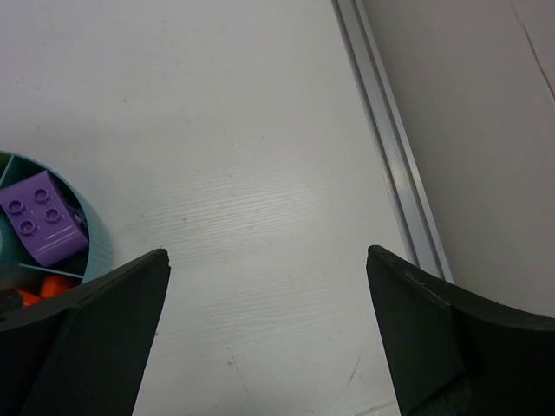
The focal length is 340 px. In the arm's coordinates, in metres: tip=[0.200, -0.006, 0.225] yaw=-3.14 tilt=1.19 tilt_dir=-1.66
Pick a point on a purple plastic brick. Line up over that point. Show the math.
Purple plastic brick: pixel (39, 214)
Spot straight below the gripper: (230, 291)
Error right in the image ≈ -0.134 m
Error up in the image ≈ 0.038 m
Image right, in the arm's axes = (cos(yaw), sin(yaw)) = (cos(-3.14), sin(-3.14)) = (-1.000, -0.002)
Image up, in the arm's axes = (-sin(yaw), cos(yaw)) = (0.002, -1.000)
Move = error right × image right + error up × image up = -0.134 × (-1.000, -0.002) + 0.038 × (0.002, -1.000) = (0.134, -0.038) m
New position = tip + move = (0.200, -0.006) + (0.134, -0.038) = (0.334, -0.044) m
Distance to move = √(0.134² + (-0.038)²) = 0.139 m
Lined up to begin with (within 0.02 m)? 0.139 ≥ 0.02, so no
